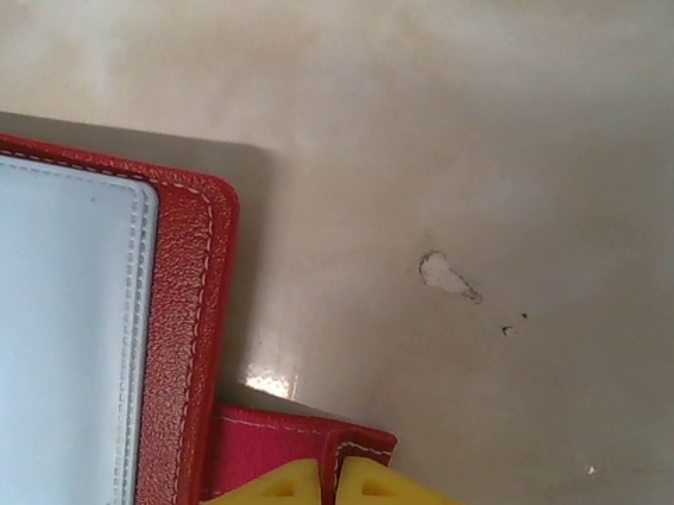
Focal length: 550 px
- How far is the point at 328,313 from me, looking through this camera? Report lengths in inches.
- 3.9 in from the camera.
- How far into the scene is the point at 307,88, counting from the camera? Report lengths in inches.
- The camera is 3.7 in from the point at 307,88.
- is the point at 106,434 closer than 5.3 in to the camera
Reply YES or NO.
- YES
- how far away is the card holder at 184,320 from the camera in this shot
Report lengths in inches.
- Its depth is about 3.6 in.
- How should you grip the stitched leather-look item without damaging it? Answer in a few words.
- Gently, by its stitched edge
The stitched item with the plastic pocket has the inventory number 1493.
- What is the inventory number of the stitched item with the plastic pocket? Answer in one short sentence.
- Its inventory number is 1493.
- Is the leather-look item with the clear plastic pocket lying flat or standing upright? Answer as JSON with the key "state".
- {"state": "lying flat"}
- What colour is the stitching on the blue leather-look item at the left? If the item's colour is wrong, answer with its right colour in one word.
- Red
